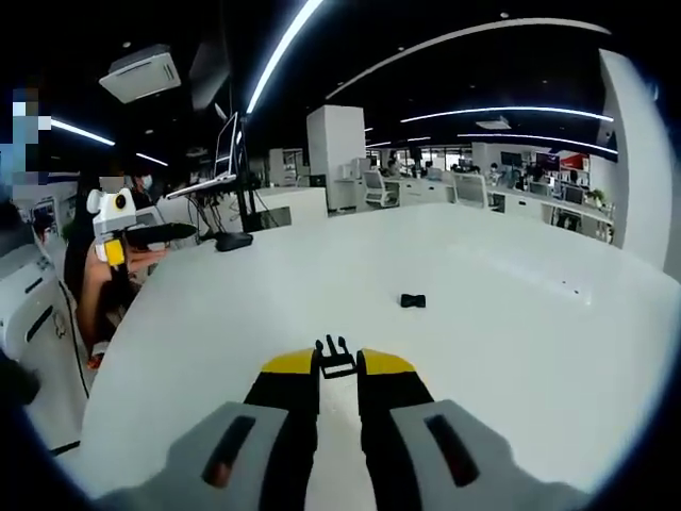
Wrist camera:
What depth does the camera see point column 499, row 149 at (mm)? Around 3917 mm.
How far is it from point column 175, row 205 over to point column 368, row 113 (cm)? Estimated: 550.5 cm.
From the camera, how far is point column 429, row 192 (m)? Close to 2.575 m.
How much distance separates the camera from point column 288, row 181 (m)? Estimated at 5.658 m.
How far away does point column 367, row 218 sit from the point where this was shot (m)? Roughly 0.708 m.
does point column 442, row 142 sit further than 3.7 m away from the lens yes
